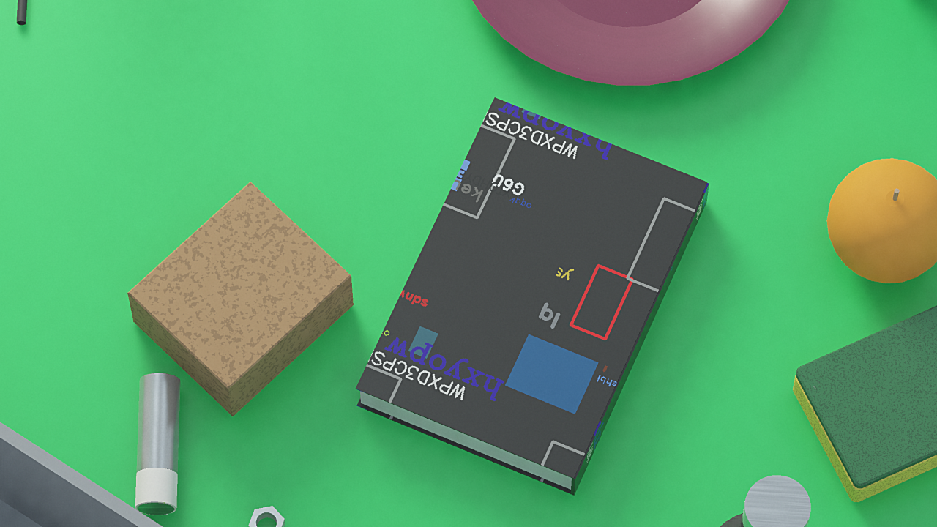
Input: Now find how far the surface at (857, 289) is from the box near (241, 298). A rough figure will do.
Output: My estimate is 0.3 m.
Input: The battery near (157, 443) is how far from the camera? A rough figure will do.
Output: I'd estimate 2.1 m.
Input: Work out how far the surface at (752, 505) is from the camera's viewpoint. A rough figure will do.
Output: It's roughly 1.9 m from the lens.
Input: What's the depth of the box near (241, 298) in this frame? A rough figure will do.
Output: Its depth is about 2.1 m.
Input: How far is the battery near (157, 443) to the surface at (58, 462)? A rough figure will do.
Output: Estimated: 0.1 m.
